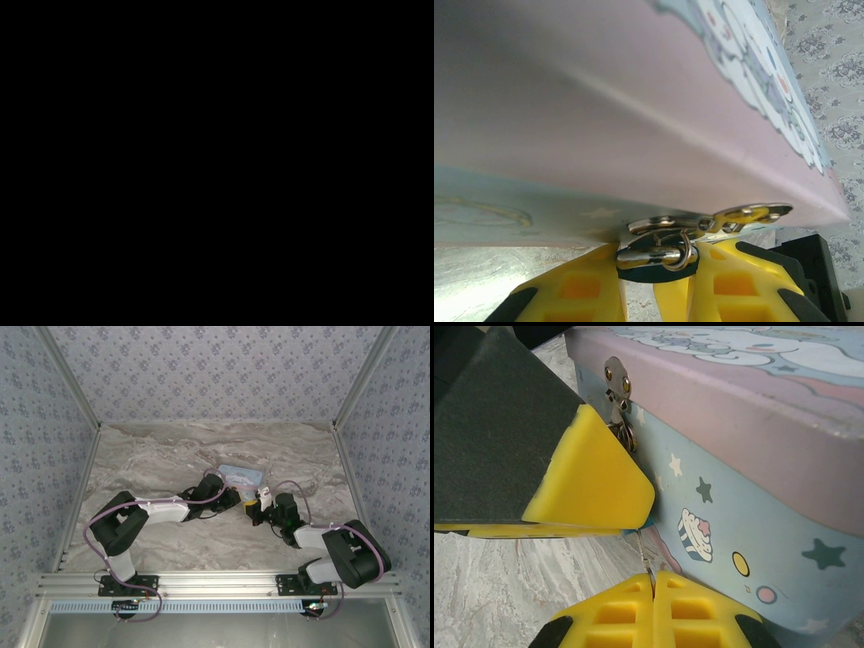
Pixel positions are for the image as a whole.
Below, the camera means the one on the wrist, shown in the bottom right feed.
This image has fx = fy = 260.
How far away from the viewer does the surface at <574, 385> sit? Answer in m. 0.372 meters
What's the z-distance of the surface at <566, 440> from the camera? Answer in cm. 6.4 centimeters
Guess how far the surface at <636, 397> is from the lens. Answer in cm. 7.6 centimeters
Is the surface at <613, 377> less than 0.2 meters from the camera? yes
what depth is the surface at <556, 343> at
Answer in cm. 51.5 centimeters
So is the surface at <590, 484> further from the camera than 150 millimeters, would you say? no
